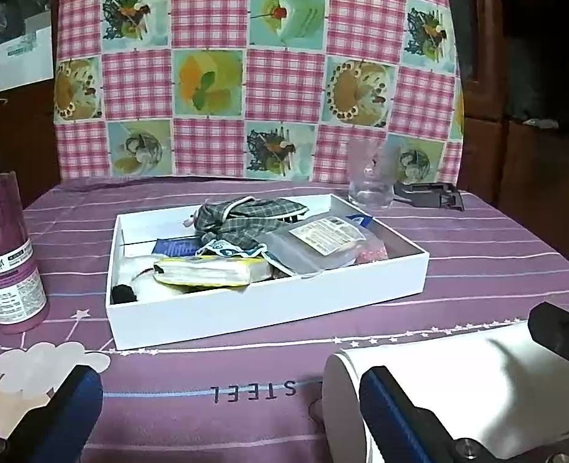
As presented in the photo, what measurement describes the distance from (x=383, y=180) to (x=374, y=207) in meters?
0.044

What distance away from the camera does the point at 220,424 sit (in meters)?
0.192

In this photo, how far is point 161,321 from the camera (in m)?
0.247

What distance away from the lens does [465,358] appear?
160 mm

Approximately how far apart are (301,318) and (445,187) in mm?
477

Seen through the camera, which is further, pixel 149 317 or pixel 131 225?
pixel 131 225

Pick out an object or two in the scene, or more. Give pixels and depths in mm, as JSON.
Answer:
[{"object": "pink gingham panel", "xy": [211, 12], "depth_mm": 523}]

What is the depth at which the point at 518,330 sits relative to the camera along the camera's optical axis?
0.183 m

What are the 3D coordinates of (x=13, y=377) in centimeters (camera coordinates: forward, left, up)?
(20.1, 19.0, -10.2)

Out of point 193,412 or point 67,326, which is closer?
point 193,412

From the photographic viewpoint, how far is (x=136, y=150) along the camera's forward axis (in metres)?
0.633

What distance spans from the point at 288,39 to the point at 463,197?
40.9 cm

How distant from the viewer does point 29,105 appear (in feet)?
1.932

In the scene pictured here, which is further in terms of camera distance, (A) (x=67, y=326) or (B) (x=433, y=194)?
(B) (x=433, y=194)

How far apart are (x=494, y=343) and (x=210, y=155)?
22.41 inches

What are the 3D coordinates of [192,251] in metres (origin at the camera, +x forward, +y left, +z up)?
(0.358, 0.089, -0.019)

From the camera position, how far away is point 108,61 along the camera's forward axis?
550 millimetres

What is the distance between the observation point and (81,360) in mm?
229
